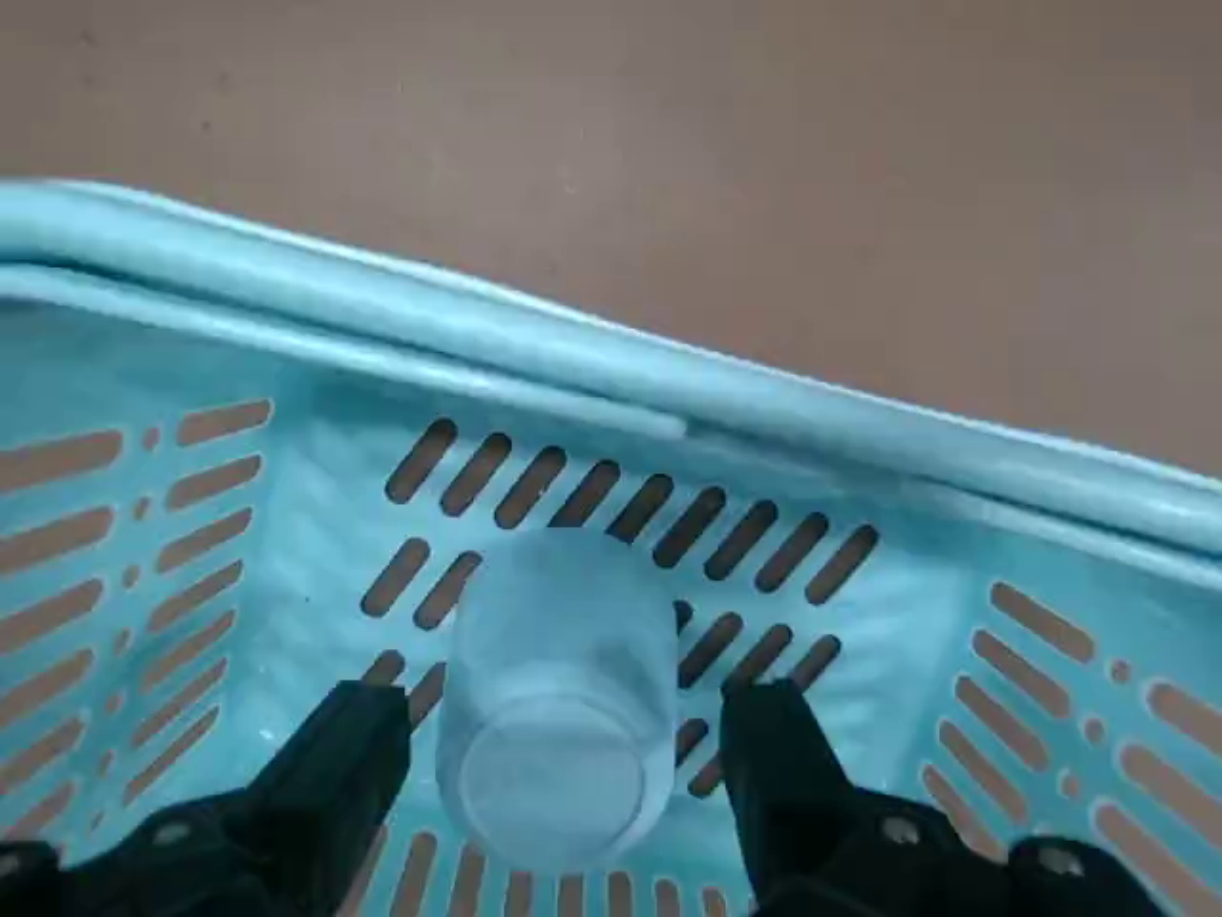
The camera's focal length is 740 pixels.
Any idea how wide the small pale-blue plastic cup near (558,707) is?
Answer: 2.3in
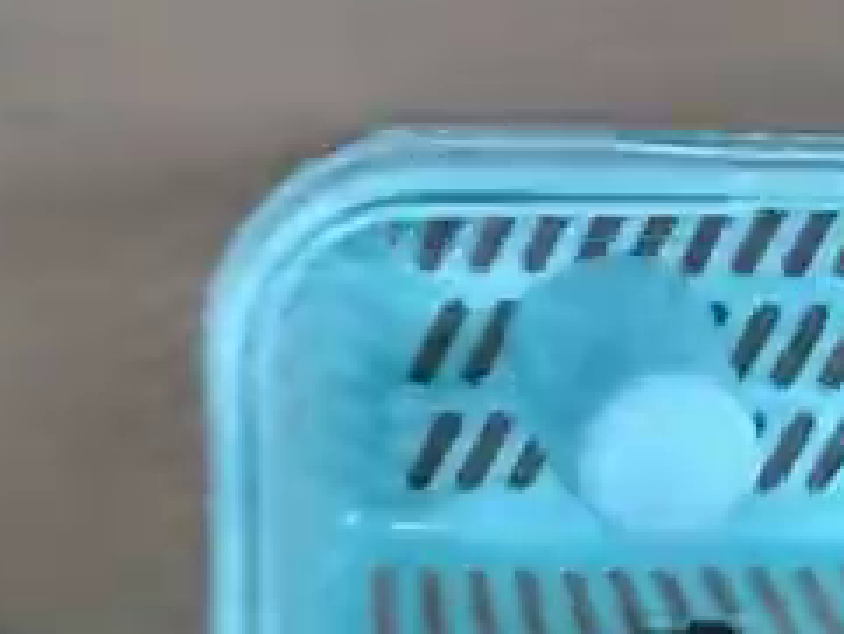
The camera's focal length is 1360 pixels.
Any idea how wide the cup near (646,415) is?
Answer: 2.4in
